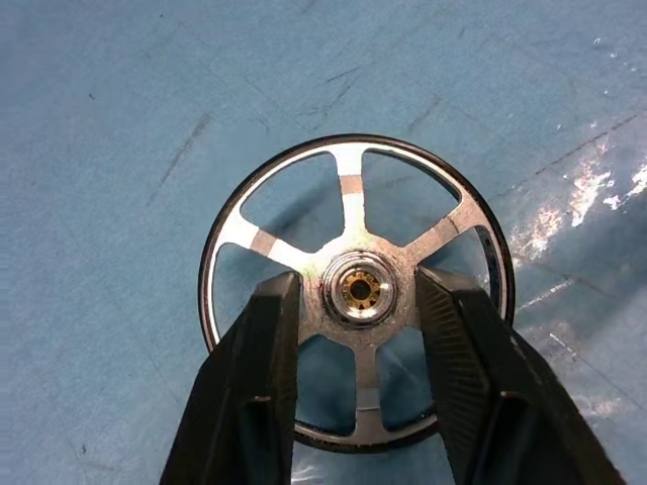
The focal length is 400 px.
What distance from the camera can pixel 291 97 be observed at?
0.166 metres

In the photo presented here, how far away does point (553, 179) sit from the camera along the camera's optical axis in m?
0.130

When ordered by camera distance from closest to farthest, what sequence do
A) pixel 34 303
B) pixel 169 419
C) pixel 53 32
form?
pixel 169 419 → pixel 34 303 → pixel 53 32

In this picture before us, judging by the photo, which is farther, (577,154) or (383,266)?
(577,154)

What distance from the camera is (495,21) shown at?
0.160 m

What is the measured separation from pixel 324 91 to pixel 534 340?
121 mm

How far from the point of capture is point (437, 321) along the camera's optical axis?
0.093 m

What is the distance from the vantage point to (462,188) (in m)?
0.125

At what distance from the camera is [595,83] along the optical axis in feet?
0.464

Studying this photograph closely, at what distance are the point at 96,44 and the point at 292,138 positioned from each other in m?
0.145

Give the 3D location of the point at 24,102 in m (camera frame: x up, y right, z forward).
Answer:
(0.078, -0.161, 0.210)

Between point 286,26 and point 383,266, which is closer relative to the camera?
point 383,266

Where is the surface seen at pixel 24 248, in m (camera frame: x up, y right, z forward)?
(-0.001, -0.129, 0.170)

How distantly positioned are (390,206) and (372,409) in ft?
0.199

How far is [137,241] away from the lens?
0.157 metres

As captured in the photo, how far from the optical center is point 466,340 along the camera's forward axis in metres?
0.071

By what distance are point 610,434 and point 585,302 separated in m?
0.036

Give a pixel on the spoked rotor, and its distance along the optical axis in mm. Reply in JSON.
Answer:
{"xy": [356, 292], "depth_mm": 106}
